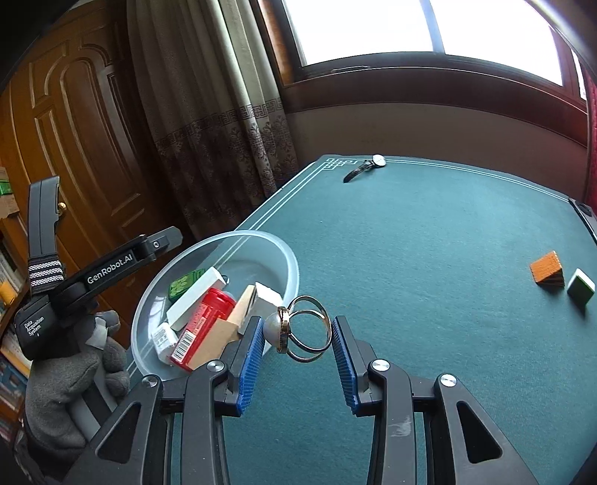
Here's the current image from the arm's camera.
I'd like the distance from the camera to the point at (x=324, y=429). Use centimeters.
It's roughly 14.3 cm from the lens.
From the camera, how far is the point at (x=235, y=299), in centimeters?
It's 26.7 cm away.
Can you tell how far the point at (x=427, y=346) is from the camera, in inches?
6.6 in, roughly.
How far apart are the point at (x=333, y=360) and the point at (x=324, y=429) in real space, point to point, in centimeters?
Best guess: 6.3 cm.
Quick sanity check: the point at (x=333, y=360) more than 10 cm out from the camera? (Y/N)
Y
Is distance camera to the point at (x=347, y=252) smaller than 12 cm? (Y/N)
N
